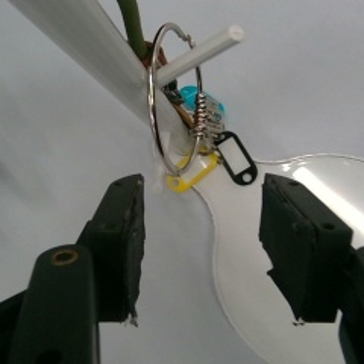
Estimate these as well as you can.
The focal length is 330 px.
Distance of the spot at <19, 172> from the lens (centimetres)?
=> 33.0
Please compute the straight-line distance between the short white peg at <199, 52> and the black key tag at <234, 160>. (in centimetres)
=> 15.0
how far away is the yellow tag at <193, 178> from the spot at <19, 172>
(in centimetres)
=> 18.2
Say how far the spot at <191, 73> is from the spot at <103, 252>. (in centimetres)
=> 25.6
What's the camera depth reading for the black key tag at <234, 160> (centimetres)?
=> 27.7
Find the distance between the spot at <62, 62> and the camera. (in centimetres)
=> 33.3
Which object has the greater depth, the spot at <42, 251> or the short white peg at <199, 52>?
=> spot at <42, 251>
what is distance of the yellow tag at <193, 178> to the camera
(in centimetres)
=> 27.9
